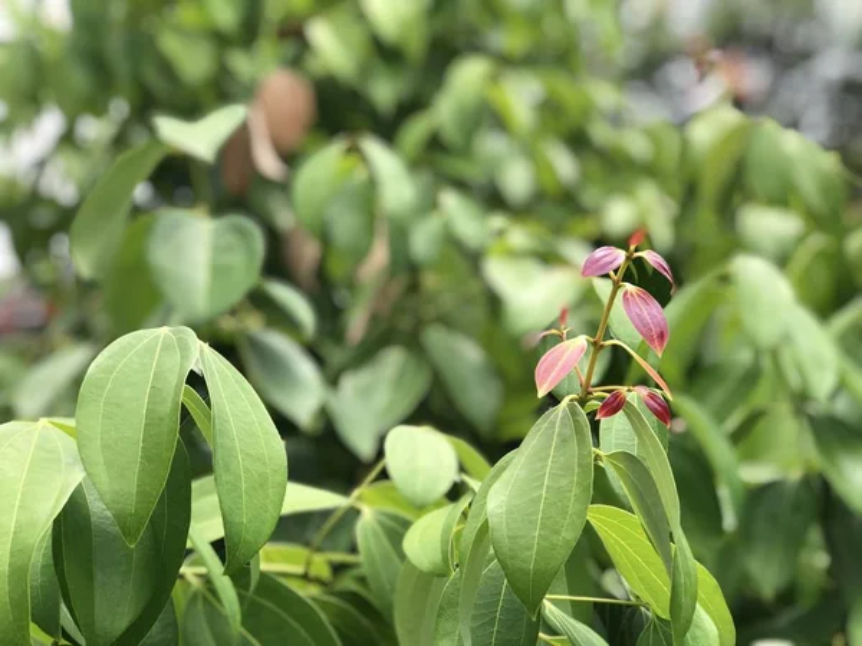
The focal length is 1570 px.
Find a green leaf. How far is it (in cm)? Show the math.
Position in the image: (242, 461)
Opposite edges: (216, 352), (250, 559)
Apparent size = √((250 − 216)² + (559 − 352)²) = 210 px
Real size ≈ 9.6 cm
Distance = focal length × real size / apparent size = 1570 × 9.6 / 210 = 71.8 cm
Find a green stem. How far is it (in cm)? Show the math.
Position in the image: (604, 323)
Opposite edges: (581, 398), (629, 249)
Apparent size = √((629 − 581)² + (398 − 249)²) = 157 px
Real size ≈ 7.1 cm
Distance = focal length × real size / apparent size = 1570 × 7.1 / 157 = 71.0 cm
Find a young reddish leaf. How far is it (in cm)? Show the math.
Position in the image: (645, 316)
Opposite edges: (627, 283), (663, 350)
Apparent size = √((663 − 627)² + (350 − 283)²) = 76 px
Real size ≈ 3.4 cm
Distance = focal length × real size / apparent size = 1570 × 3.4 / 76 = 70.2 cm
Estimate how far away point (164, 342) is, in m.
0.727
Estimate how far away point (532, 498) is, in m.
0.678
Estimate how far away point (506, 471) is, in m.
0.689
